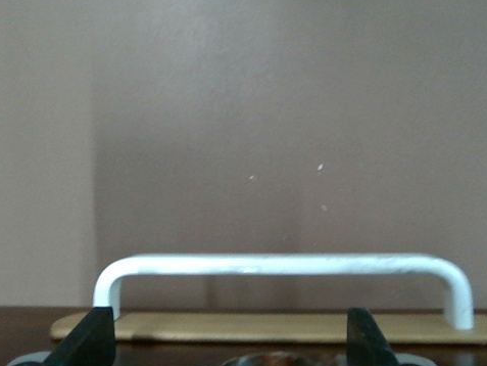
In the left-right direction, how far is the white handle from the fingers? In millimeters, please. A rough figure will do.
Right by 107 millimetres.
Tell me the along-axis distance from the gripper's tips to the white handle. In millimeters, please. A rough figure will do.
22 millimetres.
